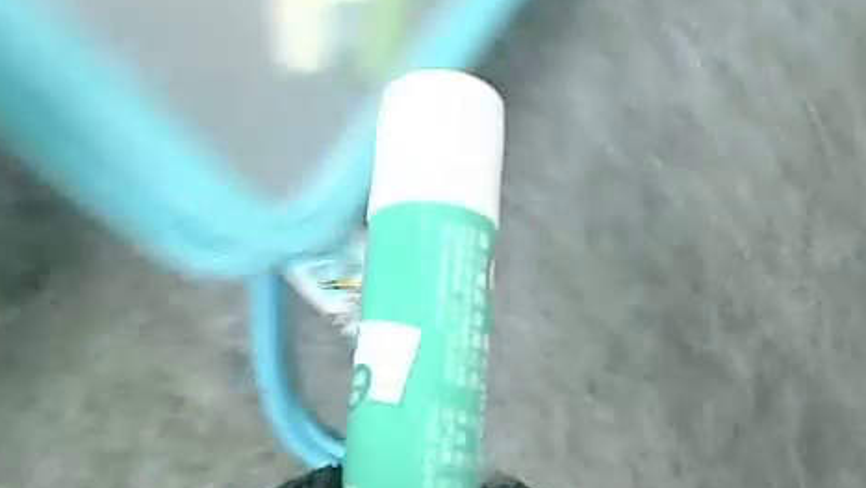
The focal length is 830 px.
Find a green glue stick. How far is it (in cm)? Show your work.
Position in the image: (418, 396)
Endpoints: (356, 349), (487, 358)
Size in the image = √((487 - 356)² + (358 - 349)²) = 131 px
True size ≈ 2.0 cm
Distance from the camera = focal length × true size / size in the image = 830 × 2.0 / 131 = 12.7 cm
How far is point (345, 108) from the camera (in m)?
0.256
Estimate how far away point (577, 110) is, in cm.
27.0
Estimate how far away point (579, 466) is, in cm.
28.6
